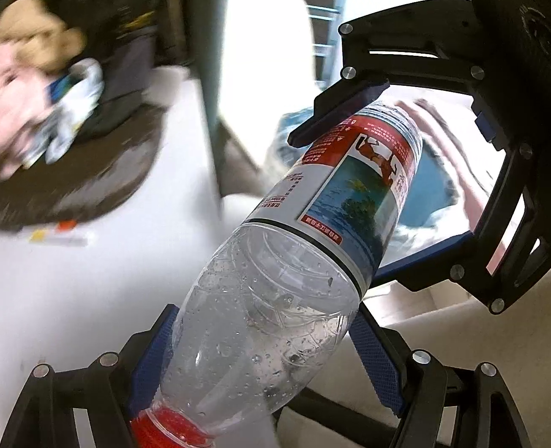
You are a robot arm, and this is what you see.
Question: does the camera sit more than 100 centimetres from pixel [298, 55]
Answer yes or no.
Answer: No

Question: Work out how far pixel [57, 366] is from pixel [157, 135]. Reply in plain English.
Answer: Somewhere around 37.4 centimetres.

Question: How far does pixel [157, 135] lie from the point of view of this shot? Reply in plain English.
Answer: About 38.3 centimetres.

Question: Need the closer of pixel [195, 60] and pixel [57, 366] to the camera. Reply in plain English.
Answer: That's pixel [57, 366].

